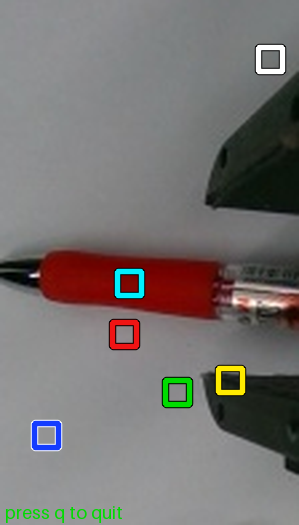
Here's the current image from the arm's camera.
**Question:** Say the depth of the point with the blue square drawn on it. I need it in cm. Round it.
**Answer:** 14

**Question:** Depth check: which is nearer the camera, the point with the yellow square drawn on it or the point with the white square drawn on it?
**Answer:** point with the yellow square drawn on it

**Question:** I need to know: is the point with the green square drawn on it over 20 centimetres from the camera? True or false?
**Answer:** false

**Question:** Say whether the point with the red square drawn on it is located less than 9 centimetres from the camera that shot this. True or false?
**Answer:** false

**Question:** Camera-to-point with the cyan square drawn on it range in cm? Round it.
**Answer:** 12

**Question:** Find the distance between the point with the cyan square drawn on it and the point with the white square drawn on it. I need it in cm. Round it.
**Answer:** 5

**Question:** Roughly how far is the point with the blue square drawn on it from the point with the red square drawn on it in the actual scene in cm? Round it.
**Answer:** 3

